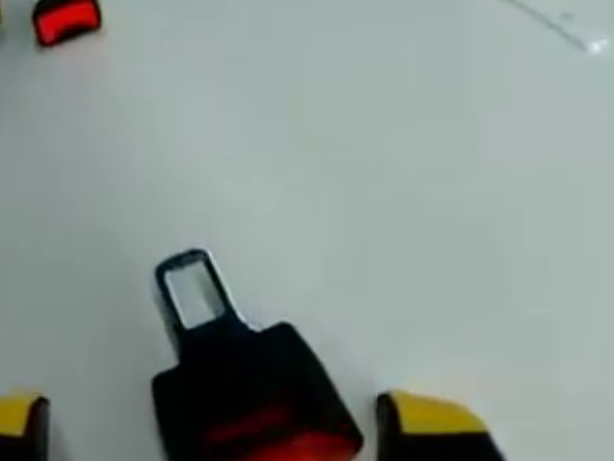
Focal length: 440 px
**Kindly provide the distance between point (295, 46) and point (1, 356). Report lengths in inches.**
approx 9 in

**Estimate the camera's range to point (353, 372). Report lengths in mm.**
It's about 140 mm away.

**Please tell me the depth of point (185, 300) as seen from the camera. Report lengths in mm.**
Close to 151 mm.

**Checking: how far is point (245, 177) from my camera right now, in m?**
The depth is 0.19 m.

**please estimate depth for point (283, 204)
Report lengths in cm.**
The depth is 18 cm.

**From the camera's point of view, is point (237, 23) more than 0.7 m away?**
no

